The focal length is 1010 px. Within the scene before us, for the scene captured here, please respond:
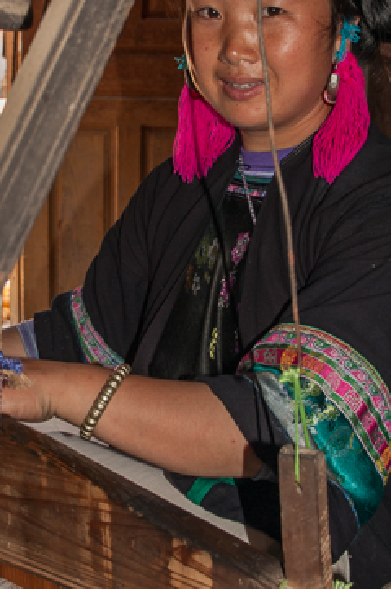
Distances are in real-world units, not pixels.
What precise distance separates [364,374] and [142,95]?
4228 mm

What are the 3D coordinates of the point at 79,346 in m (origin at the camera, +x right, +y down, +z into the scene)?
(-0.25, 0.11, 2.18)

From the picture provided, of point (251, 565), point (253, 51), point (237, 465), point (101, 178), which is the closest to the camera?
point (251, 565)

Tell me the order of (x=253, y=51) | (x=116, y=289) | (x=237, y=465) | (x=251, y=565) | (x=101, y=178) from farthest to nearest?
(x=101, y=178) → (x=116, y=289) → (x=253, y=51) → (x=237, y=465) → (x=251, y=565)

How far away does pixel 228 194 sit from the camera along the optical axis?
199cm

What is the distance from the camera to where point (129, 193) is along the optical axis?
5.54 m

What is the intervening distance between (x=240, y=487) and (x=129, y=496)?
1.23ft

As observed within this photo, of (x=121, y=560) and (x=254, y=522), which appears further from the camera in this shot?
(x=254, y=522)

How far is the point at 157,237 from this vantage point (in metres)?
2.12

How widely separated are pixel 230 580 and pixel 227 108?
925 mm

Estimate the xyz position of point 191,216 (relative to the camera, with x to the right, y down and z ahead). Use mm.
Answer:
(-8, -155, 2041)

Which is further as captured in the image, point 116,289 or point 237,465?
point 116,289

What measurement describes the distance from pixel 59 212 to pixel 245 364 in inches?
165

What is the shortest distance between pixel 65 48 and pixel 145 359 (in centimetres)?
120

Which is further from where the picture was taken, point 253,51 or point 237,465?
point 253,51

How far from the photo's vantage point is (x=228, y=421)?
1.44m

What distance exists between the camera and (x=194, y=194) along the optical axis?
6.78 ft

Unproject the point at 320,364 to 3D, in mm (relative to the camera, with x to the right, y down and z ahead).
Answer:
(177, 100, 1432)

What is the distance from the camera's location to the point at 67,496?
133 centimetres

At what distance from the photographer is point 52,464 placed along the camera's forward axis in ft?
4.37

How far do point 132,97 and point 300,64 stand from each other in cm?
384

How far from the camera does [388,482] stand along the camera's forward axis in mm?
1660

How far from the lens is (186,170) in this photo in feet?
6.84
